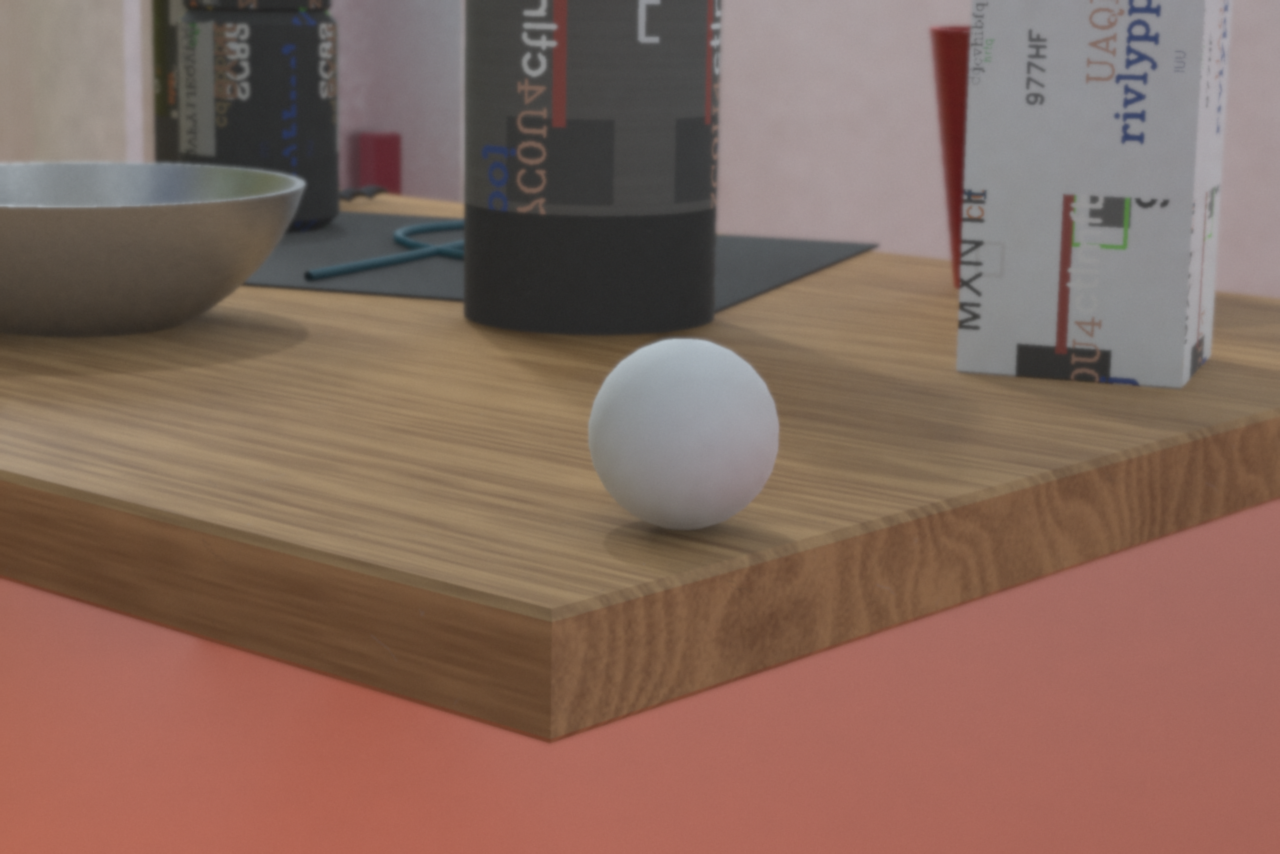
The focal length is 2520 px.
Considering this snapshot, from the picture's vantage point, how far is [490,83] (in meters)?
0.839

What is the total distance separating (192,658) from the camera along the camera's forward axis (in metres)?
2.794

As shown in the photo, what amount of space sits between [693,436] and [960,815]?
1843mm

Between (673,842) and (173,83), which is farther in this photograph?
(673,842)

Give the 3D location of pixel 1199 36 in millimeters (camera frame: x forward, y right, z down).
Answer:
(746, 166, -116)

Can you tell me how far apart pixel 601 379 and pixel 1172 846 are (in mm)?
1626

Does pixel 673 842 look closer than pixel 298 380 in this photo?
No

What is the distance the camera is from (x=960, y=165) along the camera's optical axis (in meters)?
0.956

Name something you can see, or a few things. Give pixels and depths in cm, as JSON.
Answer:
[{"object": "jar", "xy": [263, 94], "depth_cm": 108.2}]

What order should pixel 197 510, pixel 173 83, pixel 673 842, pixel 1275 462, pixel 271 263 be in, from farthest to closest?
1. pixel 673 842
2. pixel 173 83
3. pixel 271 263
4. pixel 1275 462
5. pixel 197 510

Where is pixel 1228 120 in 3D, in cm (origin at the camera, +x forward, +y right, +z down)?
(432.8, 101.1, -52.6)

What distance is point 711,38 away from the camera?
0.847m

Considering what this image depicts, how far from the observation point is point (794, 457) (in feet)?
2.159

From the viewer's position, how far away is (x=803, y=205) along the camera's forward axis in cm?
446.9

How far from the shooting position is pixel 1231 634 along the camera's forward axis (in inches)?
116.68

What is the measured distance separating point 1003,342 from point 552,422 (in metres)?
0.163

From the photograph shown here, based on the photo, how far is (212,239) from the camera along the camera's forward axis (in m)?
0.808

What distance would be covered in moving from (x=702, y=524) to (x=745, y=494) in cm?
1.2
